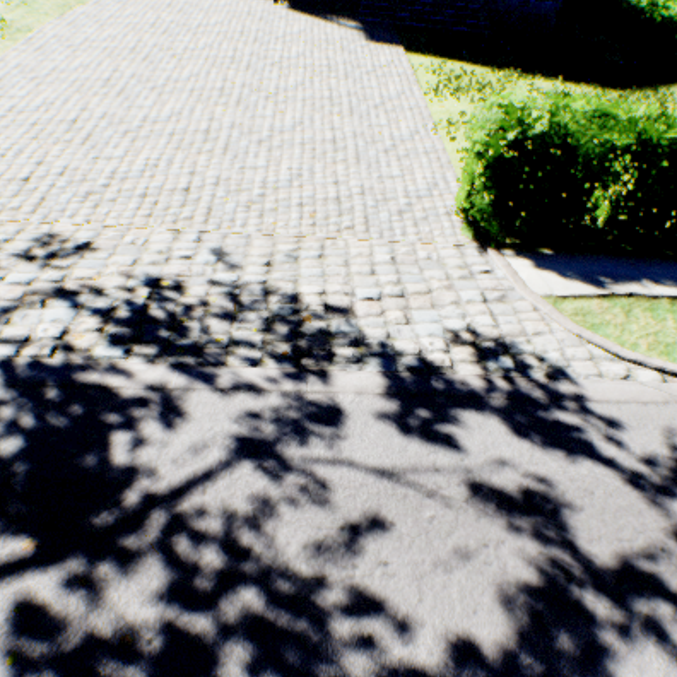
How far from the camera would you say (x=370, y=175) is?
10.4 metres

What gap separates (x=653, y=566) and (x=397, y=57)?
51.9 feet

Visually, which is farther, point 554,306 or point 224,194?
point 224,194

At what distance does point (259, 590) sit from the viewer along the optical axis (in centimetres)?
385

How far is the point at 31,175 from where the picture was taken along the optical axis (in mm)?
9324

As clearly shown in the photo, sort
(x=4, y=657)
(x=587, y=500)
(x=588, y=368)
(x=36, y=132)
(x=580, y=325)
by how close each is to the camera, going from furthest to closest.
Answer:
(x=36, y=132) → (x=580, y=325) → (x=588, y=368) → (x=587, y=500) → (x=4, y=657)

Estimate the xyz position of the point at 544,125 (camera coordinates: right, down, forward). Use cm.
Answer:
(285, -291, 762)

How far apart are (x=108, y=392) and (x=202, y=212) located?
4.24 meters

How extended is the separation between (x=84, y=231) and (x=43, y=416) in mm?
3867

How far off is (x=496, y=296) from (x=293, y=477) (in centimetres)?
410

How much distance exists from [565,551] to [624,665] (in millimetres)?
891

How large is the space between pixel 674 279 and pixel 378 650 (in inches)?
285

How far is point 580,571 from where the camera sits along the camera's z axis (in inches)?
162

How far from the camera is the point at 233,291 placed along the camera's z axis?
698 centimetres

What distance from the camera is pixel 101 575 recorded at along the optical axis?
12.7ft

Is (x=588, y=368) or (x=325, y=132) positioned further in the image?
(x=325, y=132)

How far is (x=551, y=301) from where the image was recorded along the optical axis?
7286mm

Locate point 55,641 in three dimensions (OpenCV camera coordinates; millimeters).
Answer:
(-1825, 1971, 3502)

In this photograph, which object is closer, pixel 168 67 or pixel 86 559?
pixel 86 559

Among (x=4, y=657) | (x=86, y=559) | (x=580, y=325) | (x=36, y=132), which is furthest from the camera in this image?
(x=36, y=132)

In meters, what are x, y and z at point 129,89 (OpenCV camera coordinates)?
(-4.57, -5.42, 12.61)

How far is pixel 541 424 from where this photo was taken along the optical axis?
5.43 m

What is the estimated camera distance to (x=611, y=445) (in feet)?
17.3
